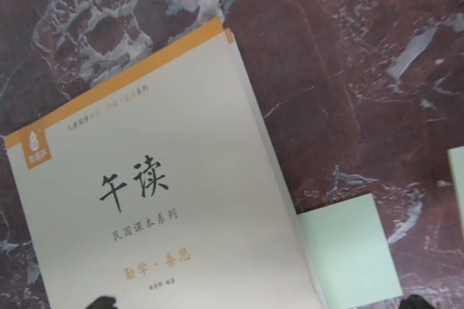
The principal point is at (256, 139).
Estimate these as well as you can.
Q1. What are the coordinates, in millimeters, of the book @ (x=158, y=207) in a camera-centered frame with axes x forward, y left, z up?
A1. (176, 60, -37)

Q2. Identify the pale green paper sticky note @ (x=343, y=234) and give its position relative to the camera as x, y, z in millimeters, using the axes x forward, y left, z up.
A2. (157, -46, -47)

